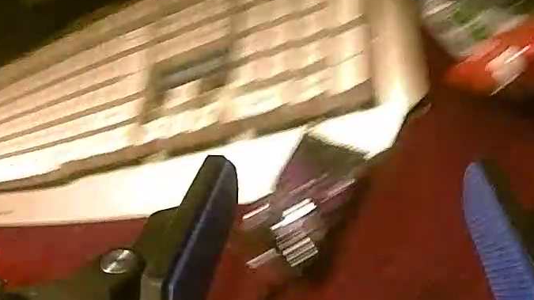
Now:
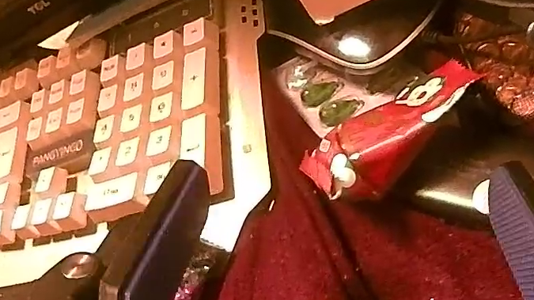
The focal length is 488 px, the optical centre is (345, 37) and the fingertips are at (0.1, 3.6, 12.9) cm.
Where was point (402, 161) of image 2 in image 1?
out of view
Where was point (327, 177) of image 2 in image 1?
[478, 83]
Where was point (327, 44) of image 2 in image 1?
out of view
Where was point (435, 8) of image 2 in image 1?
out of view
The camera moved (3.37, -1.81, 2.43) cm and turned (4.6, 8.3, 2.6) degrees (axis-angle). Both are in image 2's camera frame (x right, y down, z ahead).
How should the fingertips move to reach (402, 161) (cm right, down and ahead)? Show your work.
Same point in image 1: out of view, so can't triangulate
Depth by eye ≈ 14.7 cm
Right of the camera = (x − centre x) × depth ÷ focal length = (402 − 345) × 14.7 ÷ 488 = 1.7 cm
Down from the camera = (y − centre y) × depth ÷ focal length = (161 − 37) × 14.7 ÷ 488 = 3.7 cm
From the fingertips = (right, down, depth) − fingertips = (1.7, 3.7, 14.7) − (0.1, 3.6, 12.9) = (1.6, 0.1, 1.8) cm
Is that point where the fingertips would close? no
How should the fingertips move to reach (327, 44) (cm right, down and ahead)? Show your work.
Same point in image 1: out of view, so can't triangulate
Depth by eye ≈ 21.2 cm
Right of the camera = (x − centre x) × depth ÷ focal length = (327 − 345) × 21.2 ÷ 488 = -0.8 cm
Down from the camera = (y − centre y) × depth ÷ focal length = (44 − 37) × 21.2 ÷ 488 = 0.3 cm
From the fingertips = (right, down, depth) − fingertips = (-0.8, 0.3, 21.2) − (0.1, 3.6, 12.9) = (-0.9, -3.3, 8.3) cm
Is that point where the fingertips would close? no
